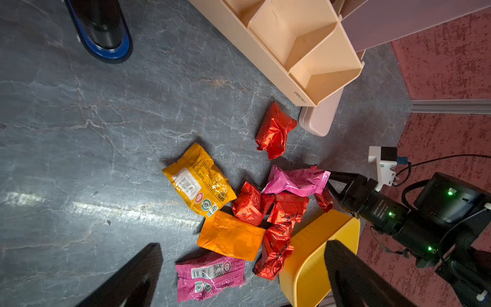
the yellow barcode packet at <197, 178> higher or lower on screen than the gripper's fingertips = higher
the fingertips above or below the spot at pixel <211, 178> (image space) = below
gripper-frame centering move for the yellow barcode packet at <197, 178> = left by 6 centimetres, down by 4 centimetres
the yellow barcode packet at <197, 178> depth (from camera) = 22 centimetres
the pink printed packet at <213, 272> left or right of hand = left
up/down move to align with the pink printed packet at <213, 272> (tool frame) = down by 18 centimetres
